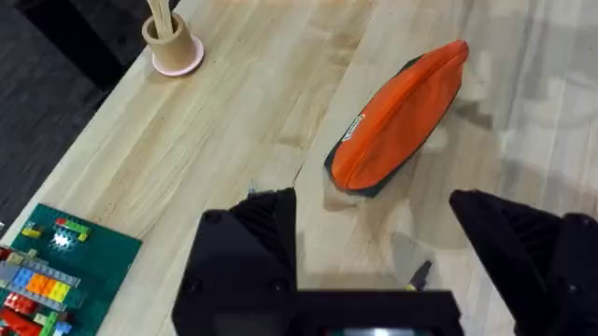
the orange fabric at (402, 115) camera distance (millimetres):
370
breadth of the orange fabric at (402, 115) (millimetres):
82
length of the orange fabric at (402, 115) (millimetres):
227
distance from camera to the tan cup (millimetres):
473
